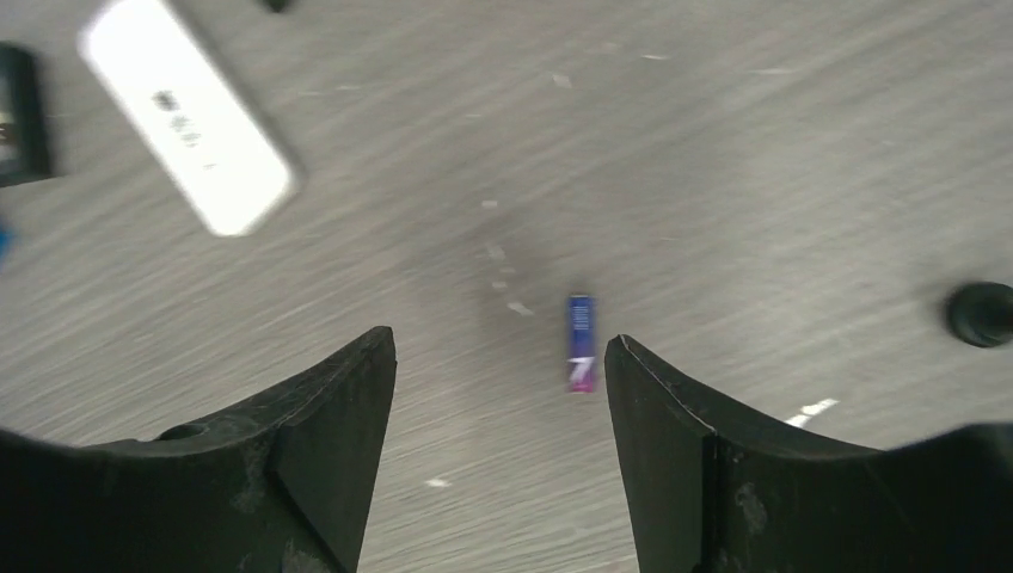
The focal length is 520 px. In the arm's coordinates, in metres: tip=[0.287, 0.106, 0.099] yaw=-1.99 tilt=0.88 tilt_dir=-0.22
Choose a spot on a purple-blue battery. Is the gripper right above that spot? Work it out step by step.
Purple-blue battery: at (582, 303)
Spot straight below the gripper: (548, 320)
Gap right in the image ≈ 0.016 m
Gap up in the image ≈ 0.007 m
Image right, in the arm's axes = (cos(yaw), sin(yaw)) = (cos(-1.99), sin(-1.99)) = (-0.407, -0.913)
Image up, in the arm's axes = (-sin(yaw), cos(yaw)) = (0.913, -0.407)
Move = gap right · image right + gap up · image up = 0.016 · (-0.407, -0.913) + 0.007 · (0.913, -0.407) = (0.000, -0.017) m
New position = tip + move = (0.287, 0.106) + (0.000, -0.017) = (0.287, 0.089) m
Distance to move = √(0.000² + (-0.017)²) = 0.017 m
Lined up (within 0.02 m)? 0.017 < 0.02, so yes
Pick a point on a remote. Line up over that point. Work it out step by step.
Remote: at (226, 166)
Spot straight below the gripper: (548, 320)
Gap right in the image ≈ -0.146 m
Gap up in the image ≈ 0.071 m
Image right, in the arm's axes = (cos(yaw), sin(yaw)) = (cos(-1.99), sin(-1.99)) = (-0.407, -0.913)
Image up, in the arm's axes = (-sin(yaw), cos(yaw)) = (0.913, -0.407)
Move = gap right · image right + gap up · image up = -0.146 · (-0.407, -0.913) + 0.071 · (0.913, -0.407) = (0.124, 0.104) m
New position = tip + move = (0.287, 0.106) + (0.124, 0.104) = (0.411, 0.210) m
Distance to move = √(0.124² + 0.104²) = 0.162 m
Already lined up (within 0.02 m)? 0.162 ≥ 0.02, so no
